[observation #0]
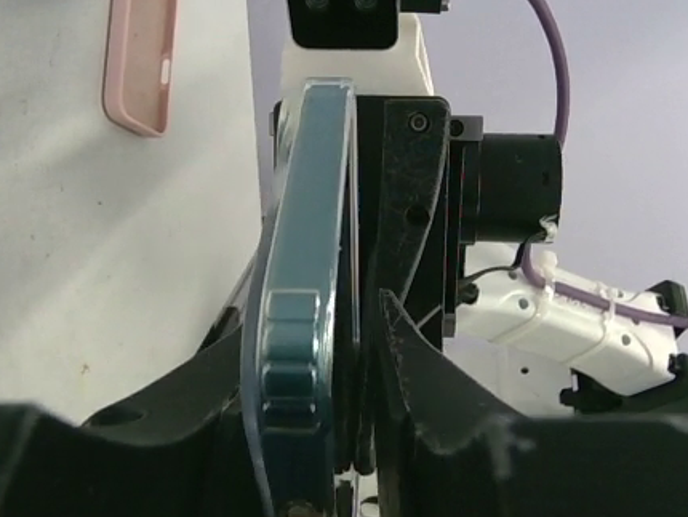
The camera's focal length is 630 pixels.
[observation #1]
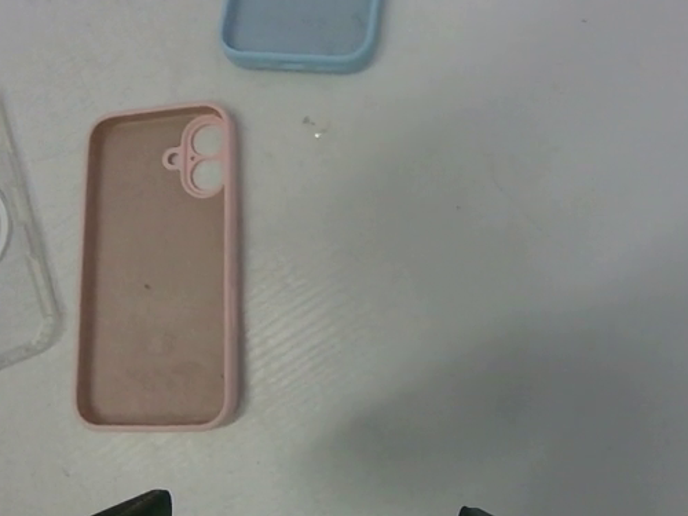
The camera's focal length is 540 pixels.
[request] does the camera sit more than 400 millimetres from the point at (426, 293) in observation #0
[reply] No
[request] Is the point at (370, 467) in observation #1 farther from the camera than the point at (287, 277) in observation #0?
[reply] Yes
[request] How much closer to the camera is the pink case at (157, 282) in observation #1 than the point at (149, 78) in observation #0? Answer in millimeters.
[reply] 217 millimetres
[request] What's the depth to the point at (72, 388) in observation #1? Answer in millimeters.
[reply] 233 millimetres
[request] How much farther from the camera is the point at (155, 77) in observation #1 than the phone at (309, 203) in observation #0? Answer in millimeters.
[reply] 149 millimetres
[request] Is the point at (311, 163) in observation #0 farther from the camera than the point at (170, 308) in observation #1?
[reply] No
